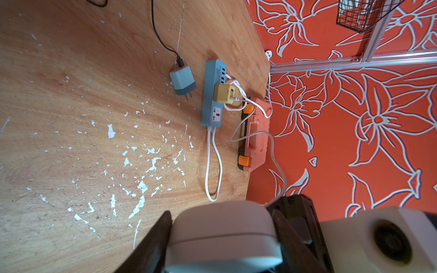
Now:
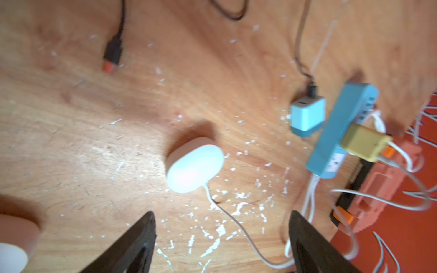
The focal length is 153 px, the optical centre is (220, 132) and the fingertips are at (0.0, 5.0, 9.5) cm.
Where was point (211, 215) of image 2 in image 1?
[127, 171]
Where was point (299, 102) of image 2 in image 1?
[173, 70]
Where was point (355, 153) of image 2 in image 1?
[223, 103]
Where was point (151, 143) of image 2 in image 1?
[40, 101]
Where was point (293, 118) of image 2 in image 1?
[174, 83]
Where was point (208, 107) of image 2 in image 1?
[94, 71]
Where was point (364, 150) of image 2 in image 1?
[224, 97]
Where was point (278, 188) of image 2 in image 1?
[185, 143]
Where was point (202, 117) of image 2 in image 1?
[91, 79]
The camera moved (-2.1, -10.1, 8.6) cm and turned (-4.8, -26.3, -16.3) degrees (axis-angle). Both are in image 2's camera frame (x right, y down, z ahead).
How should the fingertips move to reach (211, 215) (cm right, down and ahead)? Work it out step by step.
Same point in image 1: (127, 171)
Lens distortion: small
With the camera's turn undone = (127, 171) rotated by (4.8, 26.3, 16.3) degrees = (202, 139)
Disparity in y = 139 − 215 = -76 px
Pixels from centre = 139 − 132 = 7 px
Depth = (focal length × move down − pixels from centre × move ahead) ÷ disparity = (153 × (-10.1) − 7 × 8.6) ÷ (-76) = (-1545.3 − 60.2) ÷ (-76) = -1605.5 ÷ (-76) = 21.1 cm
Right of the camera ≈ -1.3 cm
Down from the camera ≈ 10.7 cm
Offset = (right, down, depth) − fingertips = (-1.3, 10.7, 21.1) − (0.0, 5.0, 9.5) = (-1.3, 5.7, 11.6) cm
Between the fingers? no
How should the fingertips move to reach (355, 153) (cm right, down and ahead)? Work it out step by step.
Same point in image 1: (223, 103)
Lens distortion: small
With the camera's turn undone = (223, 103) rotated by (4.8, 26.3, 16.3) degrees = (311, 98)
Disparity in y = 98 − 153 = -55 px
Pixels from centre = 98 − 132 = -34 px
Depth = (focal length × move down − pixels from centre × move ahead) ÷ disparity = (153 × (-10.1) − (-34) × 8.6) ÷ (-55) = (-1545.3 − (-292.4)) ÷ (-55) = -1252.9 ÷ (-55) = 22.8 cm
Right of the camera = (x − centre x) × depth ÷ focal length = (355 − 220) × 22.8 ÷ 153 = 20.1 cm
Down from the camera = (y − centre y) × depth ÷ focal length = (153 − 132) × 22.8 ÷ 153 = 3.1 cm
Offset = (right, down, depth) − fingertips = (20.1, 3.1, 22.8) − (0.0, 5.0, 9.5) = (20.1, -1.9, 13.3) cm
Between the fingers? no
